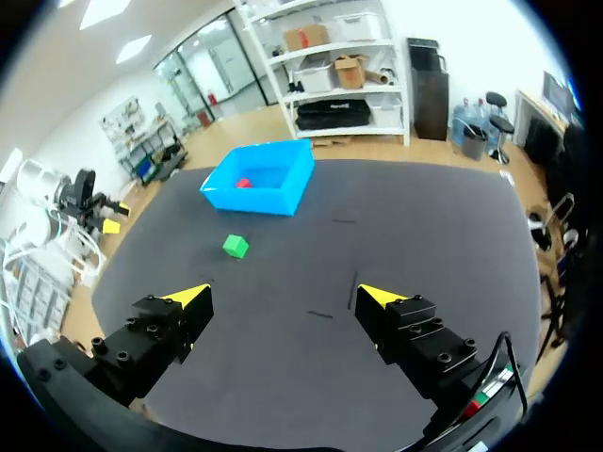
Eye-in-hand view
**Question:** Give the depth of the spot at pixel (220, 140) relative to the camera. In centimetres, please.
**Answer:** 280.6 centimetres

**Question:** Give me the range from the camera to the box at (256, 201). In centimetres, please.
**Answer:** 38.0 centimetres

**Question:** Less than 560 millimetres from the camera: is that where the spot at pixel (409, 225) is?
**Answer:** yep

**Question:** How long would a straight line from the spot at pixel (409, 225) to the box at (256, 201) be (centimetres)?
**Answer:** 28.1 centimetres

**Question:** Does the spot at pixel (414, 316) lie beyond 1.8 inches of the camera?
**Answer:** yep

